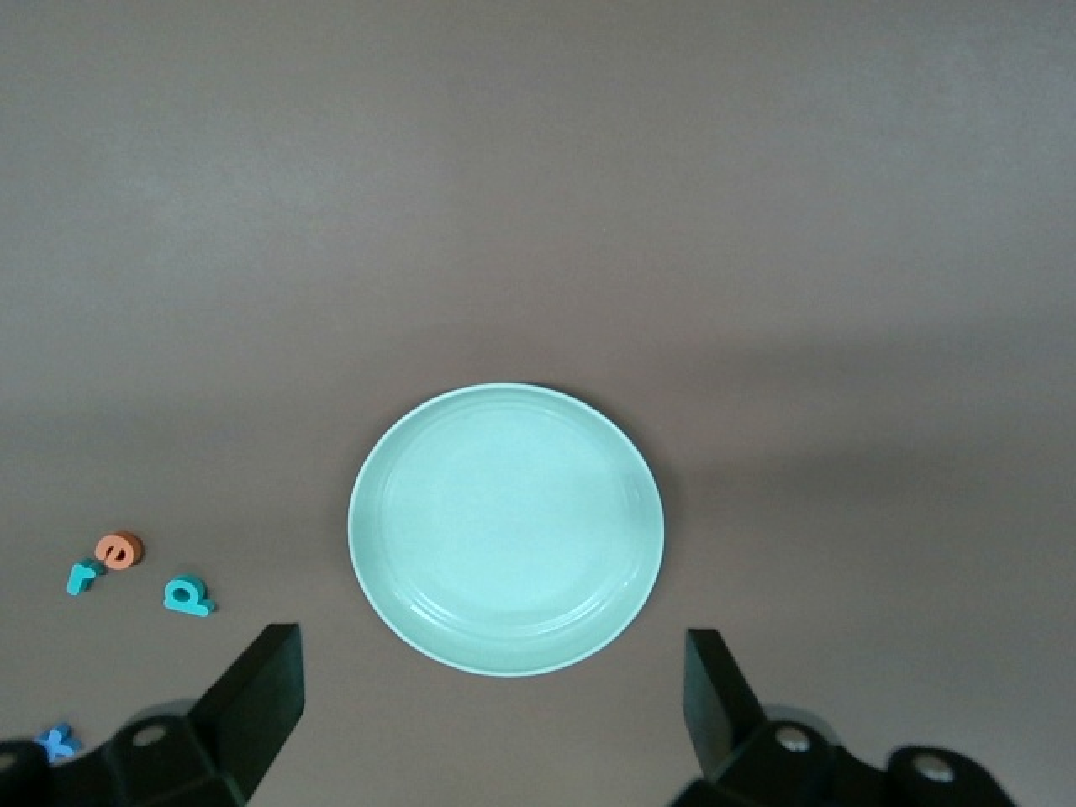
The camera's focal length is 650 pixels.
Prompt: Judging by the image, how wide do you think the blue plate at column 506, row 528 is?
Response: 19.8cm

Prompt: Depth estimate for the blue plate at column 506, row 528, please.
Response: 43.0cm

